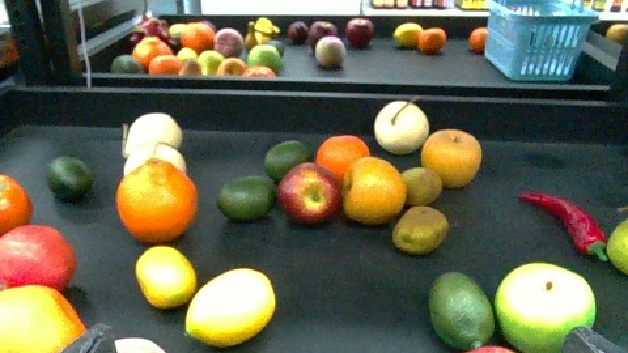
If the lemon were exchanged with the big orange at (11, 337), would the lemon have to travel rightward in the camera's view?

No

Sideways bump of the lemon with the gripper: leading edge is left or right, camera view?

Left

